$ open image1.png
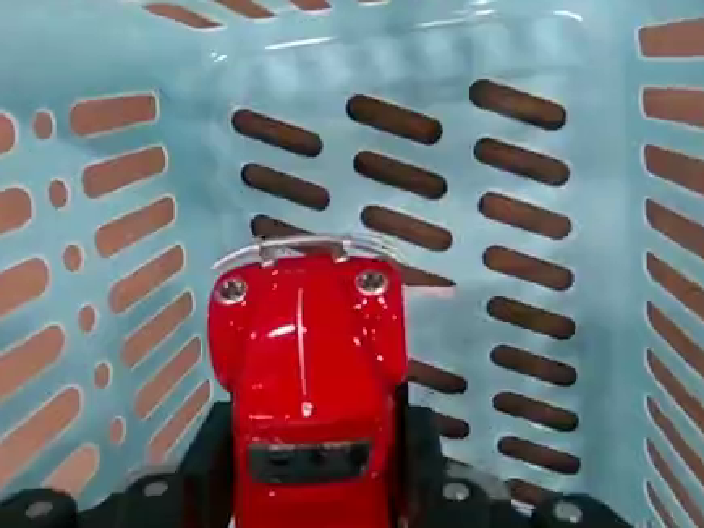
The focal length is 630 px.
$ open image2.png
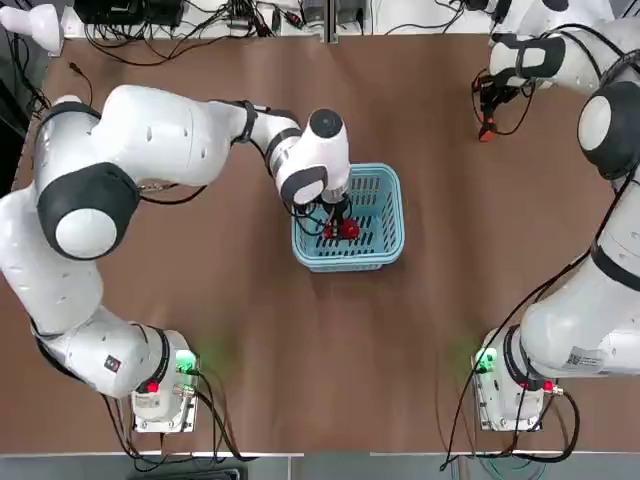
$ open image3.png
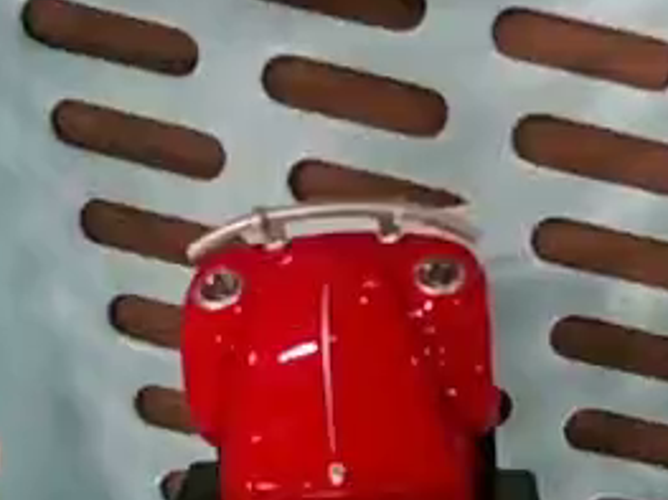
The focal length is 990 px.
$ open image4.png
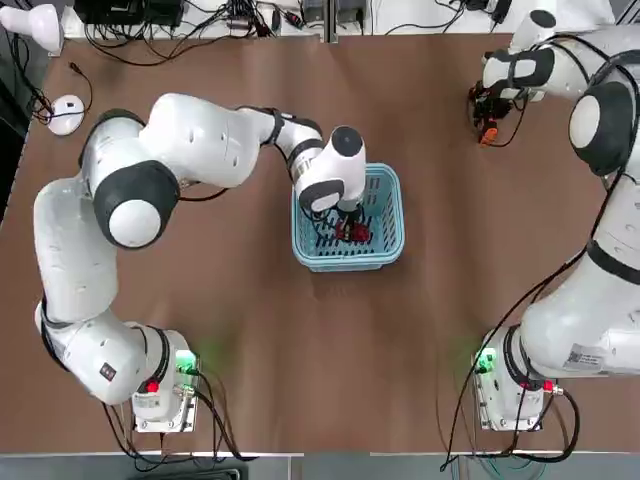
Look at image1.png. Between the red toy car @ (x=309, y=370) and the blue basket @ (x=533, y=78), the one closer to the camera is the red toy car.
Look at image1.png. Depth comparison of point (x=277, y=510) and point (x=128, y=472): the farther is point (x=128, y=472).
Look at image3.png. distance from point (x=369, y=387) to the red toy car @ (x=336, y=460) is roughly 0.010 m
